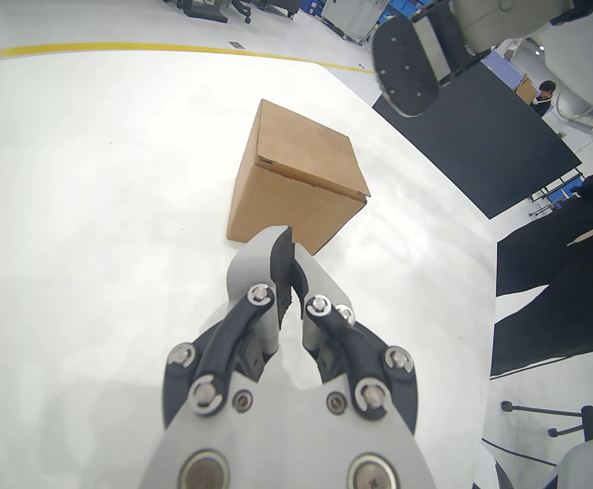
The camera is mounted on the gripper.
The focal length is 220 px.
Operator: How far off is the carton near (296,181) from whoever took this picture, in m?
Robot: It's 0.135 m away.
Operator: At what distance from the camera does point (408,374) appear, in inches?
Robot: Somewhere near 2.7 in.
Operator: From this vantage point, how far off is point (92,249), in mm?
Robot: Somewhere near 138 mm.
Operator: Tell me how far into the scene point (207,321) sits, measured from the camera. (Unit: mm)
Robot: The camera is 144 mm from point (207,321).
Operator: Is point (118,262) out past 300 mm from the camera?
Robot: No
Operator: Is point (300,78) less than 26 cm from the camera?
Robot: No
